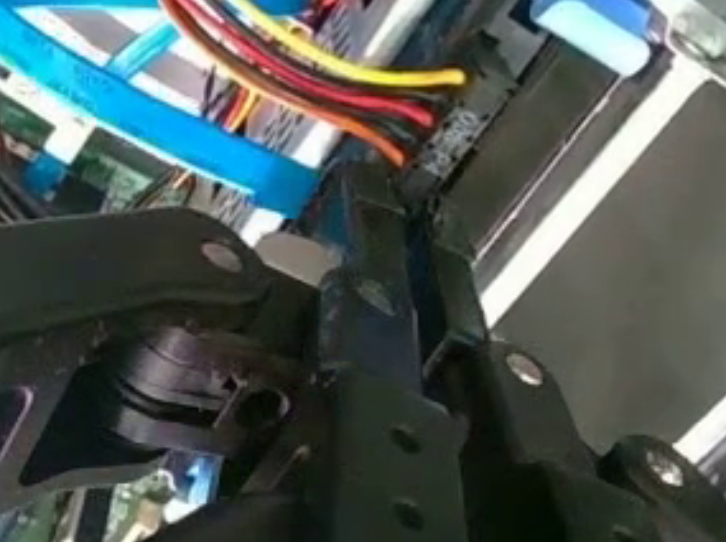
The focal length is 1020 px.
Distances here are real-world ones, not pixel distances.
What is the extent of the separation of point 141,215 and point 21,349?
28mm

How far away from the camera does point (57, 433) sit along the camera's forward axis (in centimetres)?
10.3

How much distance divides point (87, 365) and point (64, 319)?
0.054 ft

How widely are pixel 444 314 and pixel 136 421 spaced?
4.4 centimetres

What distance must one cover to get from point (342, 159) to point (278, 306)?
0.050 m

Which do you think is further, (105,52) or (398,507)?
(105,52)

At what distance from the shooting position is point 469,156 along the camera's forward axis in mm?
159

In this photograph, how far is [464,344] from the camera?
5.08 inches

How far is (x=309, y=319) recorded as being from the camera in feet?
0.383

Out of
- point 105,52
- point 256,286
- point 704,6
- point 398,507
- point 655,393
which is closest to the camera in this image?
point 398,507

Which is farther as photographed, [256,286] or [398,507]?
[256,286]

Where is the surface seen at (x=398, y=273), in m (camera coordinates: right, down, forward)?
(0.004, 0.000, 0.127)

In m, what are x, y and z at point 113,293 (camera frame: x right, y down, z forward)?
(-0.024, 0.002, 0.095)

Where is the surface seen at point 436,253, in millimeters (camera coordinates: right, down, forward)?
(10, -2, 144)

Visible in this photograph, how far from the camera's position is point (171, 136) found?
0.158 meters

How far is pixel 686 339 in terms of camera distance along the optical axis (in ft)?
0.661

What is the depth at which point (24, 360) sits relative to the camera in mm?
86

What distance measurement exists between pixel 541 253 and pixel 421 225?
2.5 cm

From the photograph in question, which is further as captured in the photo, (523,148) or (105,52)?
(105,52)

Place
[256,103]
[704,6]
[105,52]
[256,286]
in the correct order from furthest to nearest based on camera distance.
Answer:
[105,52]
[256,103]
[704,6]
[256,286]

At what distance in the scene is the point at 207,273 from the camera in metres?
0.106

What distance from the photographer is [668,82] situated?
0.495 ft
